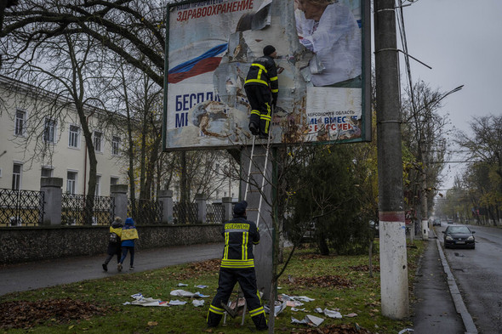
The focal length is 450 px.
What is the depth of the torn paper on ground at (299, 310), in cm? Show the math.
Endpoints: (290, 309), (308, 310)
Physical span ≈ 30.7 cm
Span in the image = √((308 - 290)² + (310 - 309)²) = 18 px
Depth = focal length × physical span / span in the image = 450 × 30.7 / 18 = 767.5 cm
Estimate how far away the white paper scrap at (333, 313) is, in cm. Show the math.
Endpoints: (323, 311), (342, 316)
Physical span ≈ 32.2 cm
Span in the image = √((342 - 323)² + (316 - 311)²) = 20 px
Depth = focal length × physical span / span in the image = 450 × 32.2 / 20 = 724.5 cm
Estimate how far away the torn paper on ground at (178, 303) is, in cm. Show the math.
Endpoints: (168, 303), (186, 302)
Physical span ≈ 34.3 cm
Span in the image = √((186 - 168)² + (303 - 302)²) = 18 px
Depth = focal length × physical span / span in the image = 450 × 34.3 / 18 = 857.5 cm
